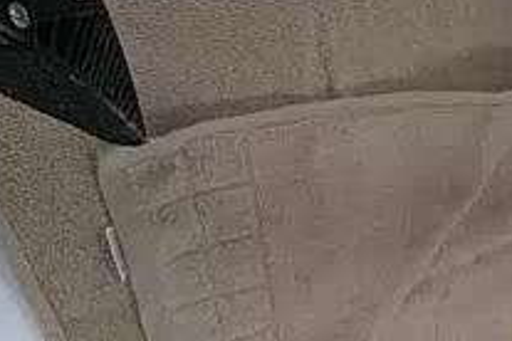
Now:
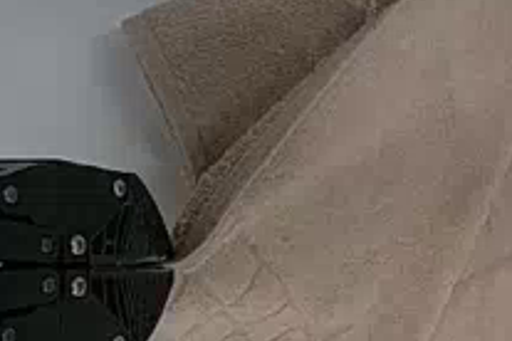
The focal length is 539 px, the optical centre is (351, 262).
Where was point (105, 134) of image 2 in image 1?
out of view
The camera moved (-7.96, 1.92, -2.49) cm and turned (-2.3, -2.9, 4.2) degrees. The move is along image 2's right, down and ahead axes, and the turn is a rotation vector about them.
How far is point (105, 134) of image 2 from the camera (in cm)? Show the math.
Same point in image 1: out of view, so can't triangulate
Estimated depth: about 23.9 cm
